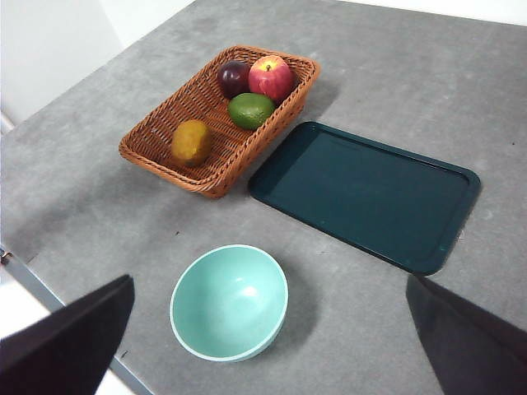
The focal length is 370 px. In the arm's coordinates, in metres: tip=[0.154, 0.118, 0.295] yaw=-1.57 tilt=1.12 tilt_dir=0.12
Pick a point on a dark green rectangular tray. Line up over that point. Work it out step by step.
Dark green rectangular tray: at (366, 193)
Where the gripper would land: below the image
Error right in the image ≈ 0.066 m
Error up in the image ≈ 0.263 m
Image right, in the arm's axes = (cos(yaw), sin(yaw)) = (cos(-1.57), sin(-1.57)) = (0.001, -1.000)
Image up, in the arm's axes = (-sin(yaw), cos(yaw)) = (1.000, 0.001)
Move = error right × image right + error up × image up = 0.066 × (0.001, -1.000) + 0.263 × (1.000, 0.001) = (0.263, -0.066) m
New position = tip + move = (0.154, 0.118) + (0.263, -0.066) = (0.417, 0.052) m
Distance to move = √(0.263² + (-0.066)²) = 0.271 m
Lined up already (within 0.02 m)? 0.271 ≥ 0.02, so no
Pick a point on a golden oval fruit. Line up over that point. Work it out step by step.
Golden oval fruit: at (191, 141)
Where the gripper would land: below the image
Error right in the image ≈ -0.161 m
Error up in the image ≈ 0.349 m
Image right, in the arm's axes = (cos(yaw), sin(yaw)) = (cos(-1.57), sin(-1.57)) = (0.001, -1.000)
Image up, in the arm's axes = (-sin(yaw), cos(yaw)) = (1.000, 0.001)
Move = error right × image right + error up × image up = -0.161 × (0.001, -1.000) + 0.349 × (1.000, 0.001) = (0.349, 0.161) m
New position = tip + move = (0.154, 0.118) + (0.349, 0.161) = (0.503, 0.279) m
Distance to move = √(0.349² + 0.161²) = 0.384 m
Lined up already (within 0.02 m)? 0.384 ≥ 0.02, so no
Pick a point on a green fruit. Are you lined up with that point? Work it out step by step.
Green fruit: at (251, 110)
Where the gripper would land: below the image
Error right in the image ≈ -0.075 m
Error up in the image ≈ 0.395 m
Image right, in the arm's axes = (cos(yaw), sin(yaw)) = (cos(-1.57), sin(-1.57)) = (0.001, -1.000)
Image up, in the arm's axes = (-sin(yaw), cos(yaw)) = (1.000, 0.001)
Move = error right × image right + error up × image up = -0.075 × (0.001, -1.000) + 0.395 × (1.000, 0.001) = (0.395, 0.075) m
New position = tip + move = (0.154, 0.118) + (0.395, 0.075) = (0.549, 0.193) m
Distance to move = √(0.395² + 0.075²) = 0.402 m
Lined up (within 0.02 m)? 0.402 ≥ 0.02, so no
